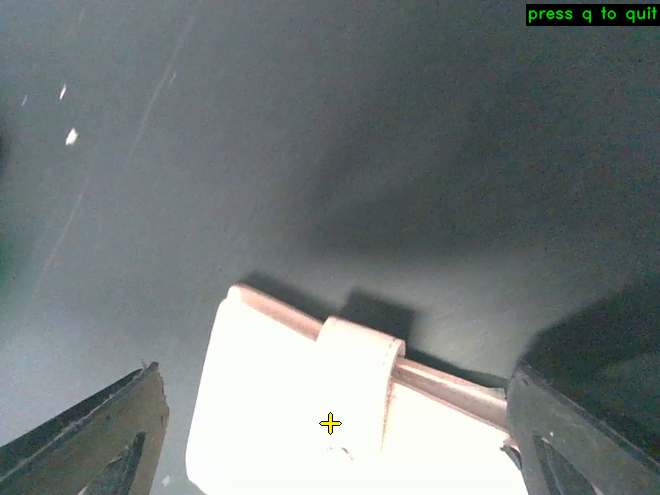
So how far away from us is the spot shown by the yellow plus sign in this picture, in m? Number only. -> 0.112
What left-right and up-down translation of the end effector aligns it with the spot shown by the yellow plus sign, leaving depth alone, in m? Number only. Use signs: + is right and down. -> -0.002, +0.021
